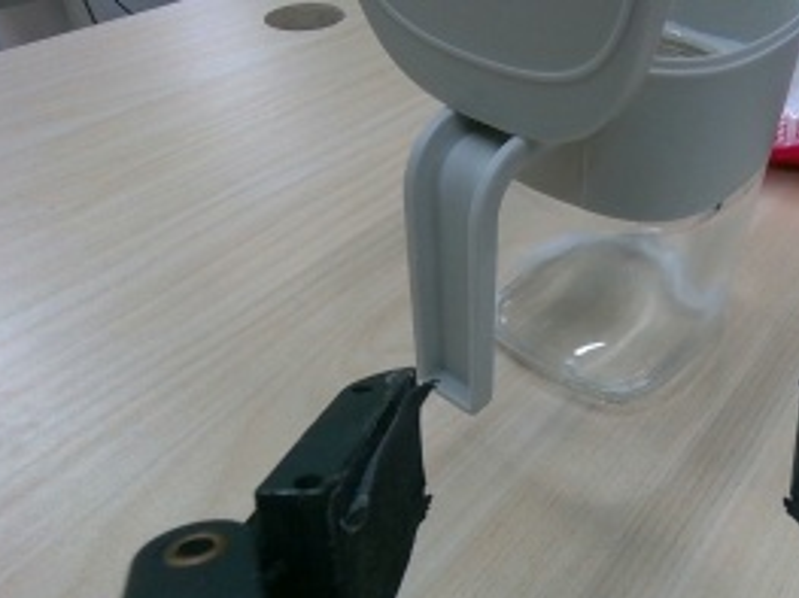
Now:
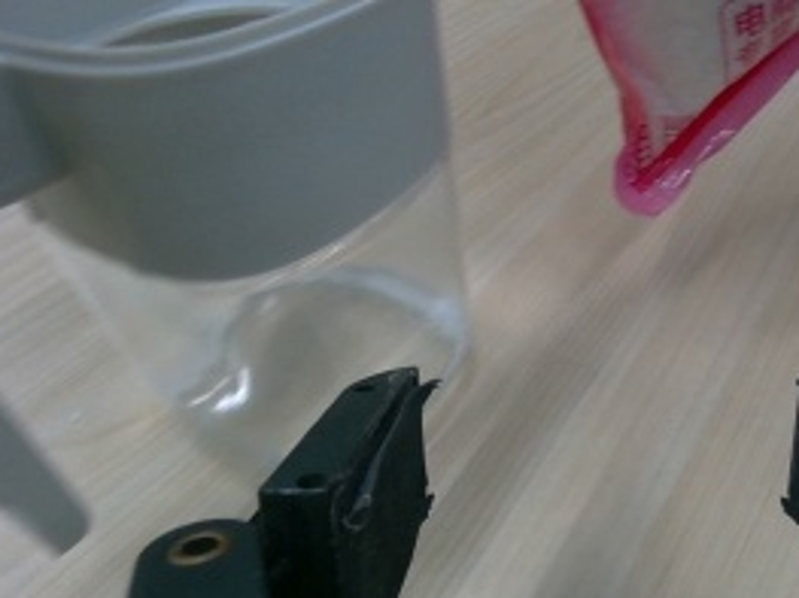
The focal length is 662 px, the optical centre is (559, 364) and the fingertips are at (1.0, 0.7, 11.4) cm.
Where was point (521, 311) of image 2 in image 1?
[752, 289]
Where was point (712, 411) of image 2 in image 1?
out of view
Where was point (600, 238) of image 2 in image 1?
out of view
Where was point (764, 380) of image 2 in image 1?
out of view
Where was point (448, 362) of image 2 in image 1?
[698, 326]
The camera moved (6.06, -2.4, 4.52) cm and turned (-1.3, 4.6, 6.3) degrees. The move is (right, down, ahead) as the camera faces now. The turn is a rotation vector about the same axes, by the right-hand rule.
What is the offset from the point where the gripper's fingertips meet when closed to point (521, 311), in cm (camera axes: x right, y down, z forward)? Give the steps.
Match in image 1: (752, 289)
Lens distortion: small
With the camera's turn undone = (752, 289) rotated by (1.3, -4.6, -6.3) degrees = (686, 258)
Parallax in x = 686 − 521 = 165 px
Pixels from centre = 686 − 559 = 127 px
Depth = (focal length × move right − pixels from centre × move ahead) ÷ parallax = (662 × 6.06 − 127 × 4.52) ÷ 165 = (4011.72 − 574.04) ÷ 165 = 3437.68 ÷ 165 = 20.8 cm
Right of the camera = (x − centre x) × depth ÷ focal length = (521 − 559) × 20.8 ÷ 662 = -1.2 cm
Down from the camera = (y − centre y) × depth ÷ focal length = (311 − 364) × 20.8 ÷ 662 = -1.7 cm
From the fingertips = (right, down, depth) − fingertips = (-1.2, -1.7, 20.8) − (1.0, 0.7, 11.4) = (-2.2, -2.4, 9.4) cm
Between the fingers? no
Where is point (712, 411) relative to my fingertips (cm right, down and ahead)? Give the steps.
Match in image 1: out of view, so can't triangulate
Depth by eye ≈ 18.1 cm
Right of the camera = (x − centre x) × depth ÷ focal length = (712 − 559) × 18.1 ÷ 662 = 4.2 cm
Down from the camera = (y − centre y) × depth ÷ focal length = (411 − 364) × 18.1 ÷ 662 = 1.3 cm
From the fingertips = (right, down, depth) − fingertips = (4.2, 1.3, 18.1) − (1.0, 0.7, 11.4) = (3.2, 0.6, 6.7) cm
Between the fingers? no
